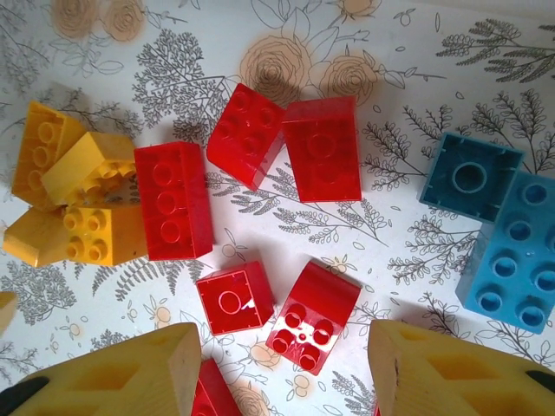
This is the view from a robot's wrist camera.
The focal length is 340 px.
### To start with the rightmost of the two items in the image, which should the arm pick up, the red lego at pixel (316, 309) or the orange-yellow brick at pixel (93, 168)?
the red lego

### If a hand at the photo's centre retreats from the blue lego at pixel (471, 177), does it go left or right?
left

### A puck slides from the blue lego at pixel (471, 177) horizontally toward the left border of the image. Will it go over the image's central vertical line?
yes

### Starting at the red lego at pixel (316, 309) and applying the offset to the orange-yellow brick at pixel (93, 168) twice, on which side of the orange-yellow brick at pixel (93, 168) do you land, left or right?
left

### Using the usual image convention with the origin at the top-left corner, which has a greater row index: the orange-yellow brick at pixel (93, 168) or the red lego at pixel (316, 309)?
the red lego

